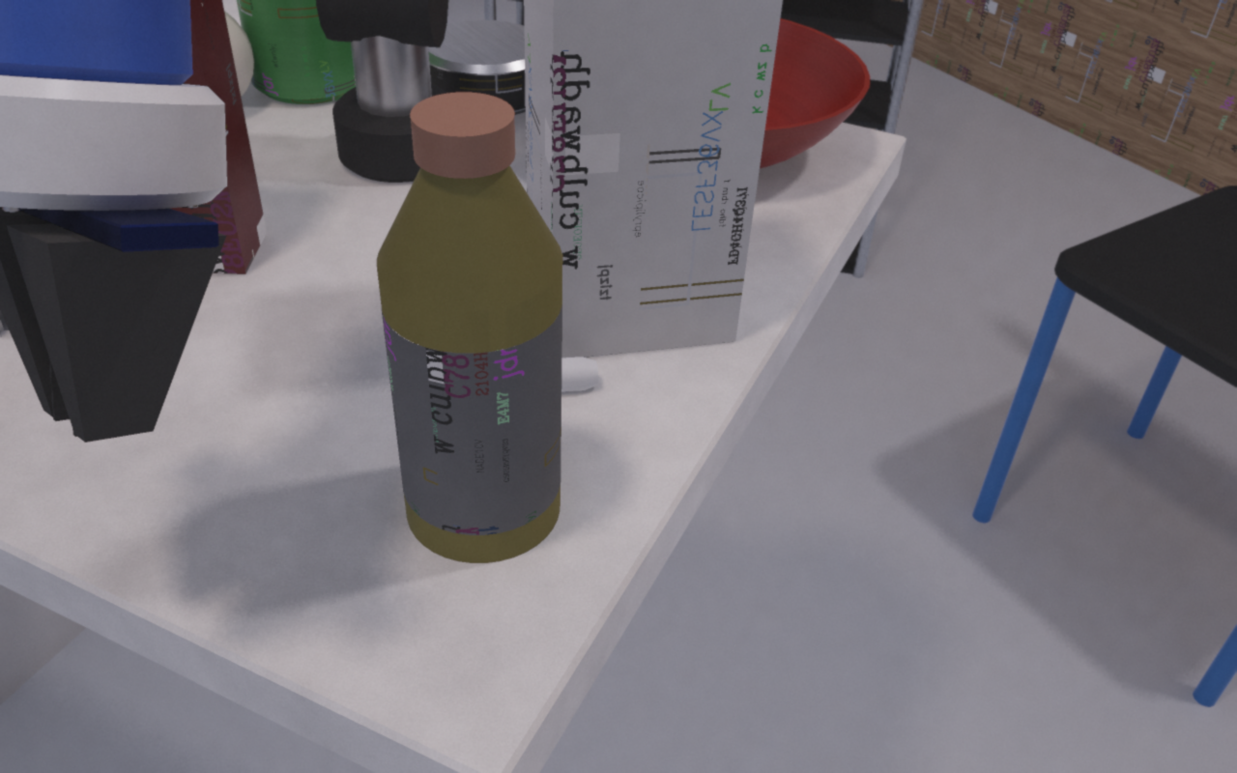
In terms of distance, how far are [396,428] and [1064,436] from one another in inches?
64.42

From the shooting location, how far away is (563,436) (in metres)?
0.442

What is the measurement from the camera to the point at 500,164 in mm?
307

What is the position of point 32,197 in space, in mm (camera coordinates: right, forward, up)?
(-137, 247, 44)

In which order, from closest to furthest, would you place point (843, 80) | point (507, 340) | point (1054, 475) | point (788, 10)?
point (507, 340) → point (843, 80) → point (1054, 475) → point (788, 10)

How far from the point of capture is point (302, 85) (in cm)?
66.6

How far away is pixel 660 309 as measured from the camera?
1.561 ft

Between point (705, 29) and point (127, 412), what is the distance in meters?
0.245

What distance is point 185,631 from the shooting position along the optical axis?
35.7 cm

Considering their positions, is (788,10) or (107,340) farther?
(788,10)

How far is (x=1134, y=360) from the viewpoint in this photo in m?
1.955

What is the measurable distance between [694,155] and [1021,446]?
1.481m

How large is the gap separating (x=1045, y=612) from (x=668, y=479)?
1.237 meters

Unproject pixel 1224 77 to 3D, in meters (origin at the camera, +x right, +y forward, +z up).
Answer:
(1.342, 2.346, 0.683)

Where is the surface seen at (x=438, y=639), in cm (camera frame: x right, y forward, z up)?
(-6.1, 35.9, -8.6)

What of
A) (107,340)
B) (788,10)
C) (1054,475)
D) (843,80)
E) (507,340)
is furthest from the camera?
(788,10)

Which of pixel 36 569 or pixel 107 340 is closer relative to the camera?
pixel 107 340

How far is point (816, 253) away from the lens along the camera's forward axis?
0.563 meters

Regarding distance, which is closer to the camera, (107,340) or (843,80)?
(107,340)

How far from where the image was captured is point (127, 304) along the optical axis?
0.264 m

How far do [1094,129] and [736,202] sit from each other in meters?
2.548

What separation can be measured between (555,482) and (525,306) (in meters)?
0.088

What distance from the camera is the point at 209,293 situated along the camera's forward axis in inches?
20.14
